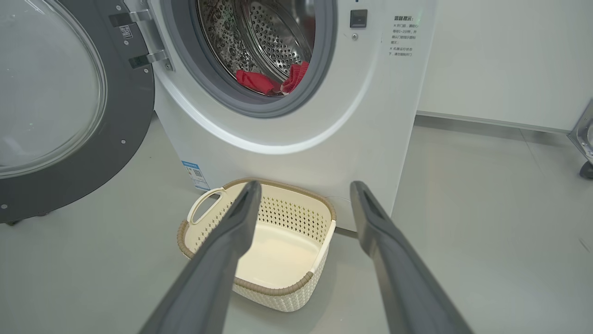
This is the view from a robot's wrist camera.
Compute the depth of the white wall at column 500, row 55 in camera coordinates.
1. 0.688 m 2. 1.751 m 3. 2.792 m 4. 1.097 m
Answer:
1
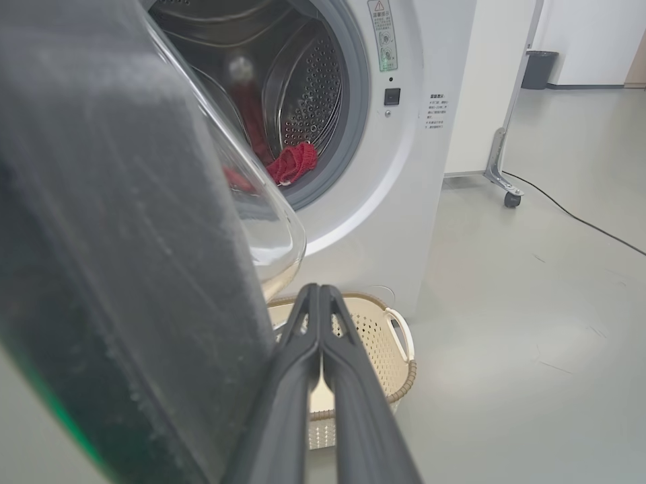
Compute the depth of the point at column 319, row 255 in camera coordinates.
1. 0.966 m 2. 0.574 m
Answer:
2
